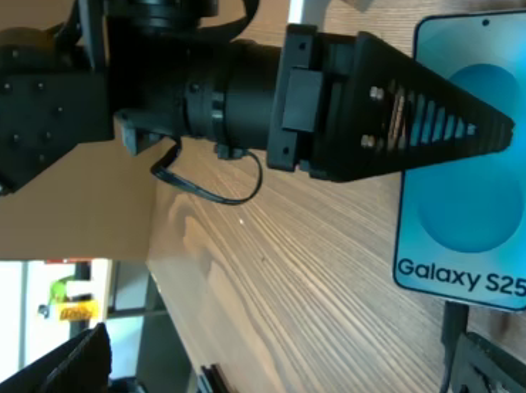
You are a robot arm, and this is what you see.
* **the phone from gripper fingertips:** 17 centimetres
